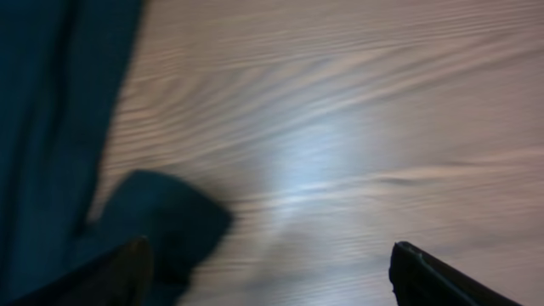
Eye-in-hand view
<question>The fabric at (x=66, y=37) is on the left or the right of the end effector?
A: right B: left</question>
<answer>B: left</answer>
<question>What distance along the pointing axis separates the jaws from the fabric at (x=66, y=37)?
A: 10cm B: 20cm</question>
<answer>B: 20cm</answer>
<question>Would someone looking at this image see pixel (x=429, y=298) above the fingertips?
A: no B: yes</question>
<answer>A: no</answer>
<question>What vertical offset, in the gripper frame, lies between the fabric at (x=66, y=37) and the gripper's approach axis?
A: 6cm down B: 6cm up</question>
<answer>B: 6cm up</answer>
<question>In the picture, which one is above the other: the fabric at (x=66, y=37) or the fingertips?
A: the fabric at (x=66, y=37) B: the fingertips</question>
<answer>A: the fabric at (x=66, y=37)</answer>
